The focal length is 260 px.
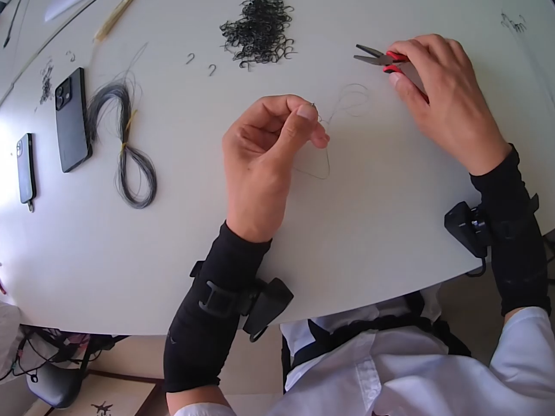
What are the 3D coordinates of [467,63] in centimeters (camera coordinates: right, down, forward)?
(19.8, -15.0, 18.9)

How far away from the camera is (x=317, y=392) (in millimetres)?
253

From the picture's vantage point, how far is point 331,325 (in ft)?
1.344

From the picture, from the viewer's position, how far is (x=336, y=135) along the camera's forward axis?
0.856 ft

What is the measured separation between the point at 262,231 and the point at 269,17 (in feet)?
0.814

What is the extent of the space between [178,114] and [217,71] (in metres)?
0.069

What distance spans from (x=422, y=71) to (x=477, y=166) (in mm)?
100

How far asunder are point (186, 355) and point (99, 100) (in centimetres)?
36.4

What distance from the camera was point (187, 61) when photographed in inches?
10.83

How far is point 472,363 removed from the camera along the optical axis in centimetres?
20.7

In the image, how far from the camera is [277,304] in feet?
0.831

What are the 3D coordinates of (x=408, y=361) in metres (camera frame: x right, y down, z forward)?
(0.171, 0.198, 0.269)

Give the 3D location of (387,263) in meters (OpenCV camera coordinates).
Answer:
(0.125, 0.063, 0.277)

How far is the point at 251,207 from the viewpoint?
211 millimetres

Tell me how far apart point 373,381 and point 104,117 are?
0.497m

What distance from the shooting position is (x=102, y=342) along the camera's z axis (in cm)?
76.9

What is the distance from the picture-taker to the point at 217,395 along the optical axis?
253 millimetres

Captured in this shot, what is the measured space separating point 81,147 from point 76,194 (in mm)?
83
